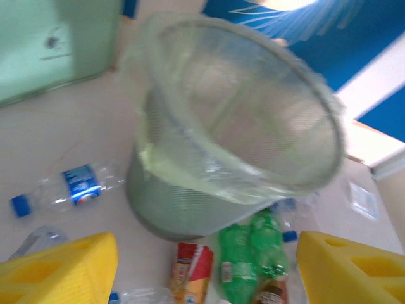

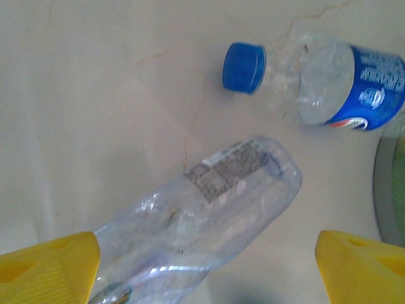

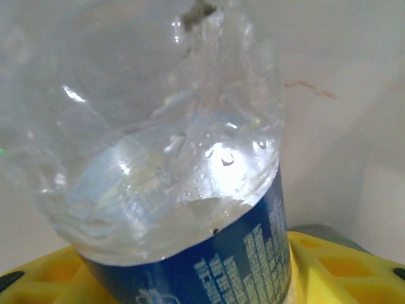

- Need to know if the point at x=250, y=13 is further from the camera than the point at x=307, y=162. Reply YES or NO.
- NO.
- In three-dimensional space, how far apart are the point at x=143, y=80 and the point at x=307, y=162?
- 12.9 cm.
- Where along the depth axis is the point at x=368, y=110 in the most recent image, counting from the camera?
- 18.2 cm.
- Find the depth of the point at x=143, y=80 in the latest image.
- 10.6 cm.
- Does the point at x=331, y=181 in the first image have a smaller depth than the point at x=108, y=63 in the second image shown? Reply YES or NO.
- NO.
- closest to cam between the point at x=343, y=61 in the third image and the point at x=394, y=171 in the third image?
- The point at x=343, y=61 in the third image.
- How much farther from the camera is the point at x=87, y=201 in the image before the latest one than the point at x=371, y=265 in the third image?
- 8.8 cm.
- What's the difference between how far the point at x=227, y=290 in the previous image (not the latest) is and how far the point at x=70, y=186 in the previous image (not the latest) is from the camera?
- 2.5 cm.
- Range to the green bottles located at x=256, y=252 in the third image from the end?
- 43.9 cm.
